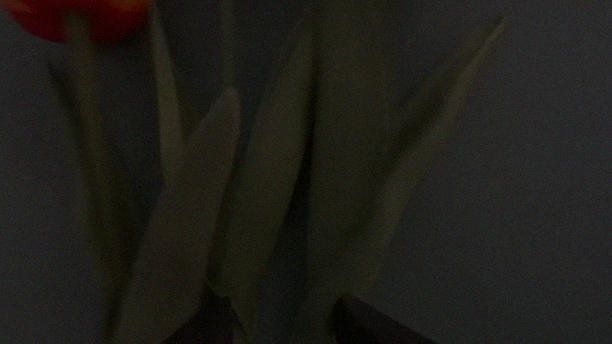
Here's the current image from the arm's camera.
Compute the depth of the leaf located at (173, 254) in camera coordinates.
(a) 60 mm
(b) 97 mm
(b)
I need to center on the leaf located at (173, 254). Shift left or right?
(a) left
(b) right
(a)
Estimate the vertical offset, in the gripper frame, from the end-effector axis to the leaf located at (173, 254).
up 19 mm
